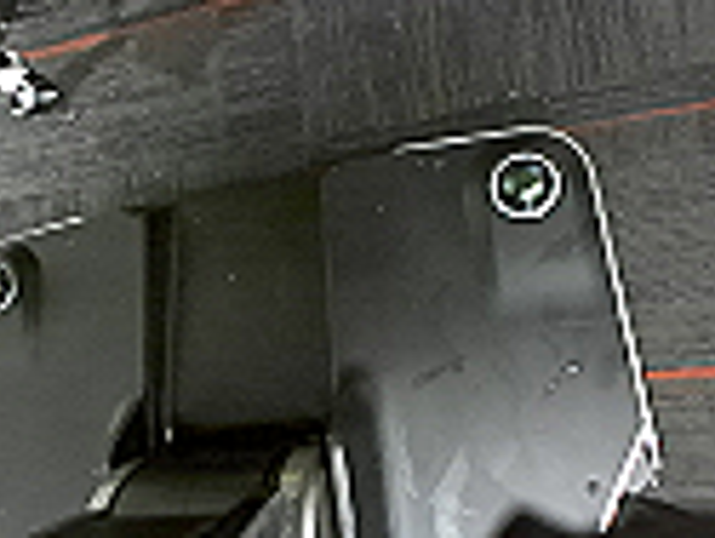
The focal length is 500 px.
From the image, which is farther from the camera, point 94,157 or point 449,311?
point 94,157

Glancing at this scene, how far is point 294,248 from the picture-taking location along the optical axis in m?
0.490

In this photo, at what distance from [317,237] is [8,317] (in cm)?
33.9

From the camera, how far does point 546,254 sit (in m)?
0.388

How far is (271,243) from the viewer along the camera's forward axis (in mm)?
499

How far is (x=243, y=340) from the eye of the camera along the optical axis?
48.2cm

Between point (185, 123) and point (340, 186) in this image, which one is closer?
point (340, 186)

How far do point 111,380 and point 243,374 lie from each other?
0.128 meters

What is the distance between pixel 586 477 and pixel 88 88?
2.951ft

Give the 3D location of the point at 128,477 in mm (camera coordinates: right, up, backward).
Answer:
(-176, -161, -385)

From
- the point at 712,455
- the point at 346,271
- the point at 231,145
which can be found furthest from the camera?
the point at 231,145

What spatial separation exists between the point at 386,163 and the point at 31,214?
0.713m

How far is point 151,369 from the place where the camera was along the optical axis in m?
0.477

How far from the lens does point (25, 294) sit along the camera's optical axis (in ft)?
1.718

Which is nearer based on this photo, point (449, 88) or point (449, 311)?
point (449, 311)

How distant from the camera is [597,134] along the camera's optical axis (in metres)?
0.627

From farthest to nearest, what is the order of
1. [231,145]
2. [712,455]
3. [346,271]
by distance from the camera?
1. [231,145]
2. [712,455]
3. [346,271]

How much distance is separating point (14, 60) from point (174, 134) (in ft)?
0.927

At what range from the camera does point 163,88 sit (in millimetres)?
798

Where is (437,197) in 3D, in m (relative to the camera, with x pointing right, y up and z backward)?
(0.068, 0.060, -0.422)

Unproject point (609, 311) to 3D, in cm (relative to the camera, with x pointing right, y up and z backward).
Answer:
(18.7, -3.2, -36.8)

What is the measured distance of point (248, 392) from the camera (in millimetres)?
467

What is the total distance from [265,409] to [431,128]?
17.10 inches
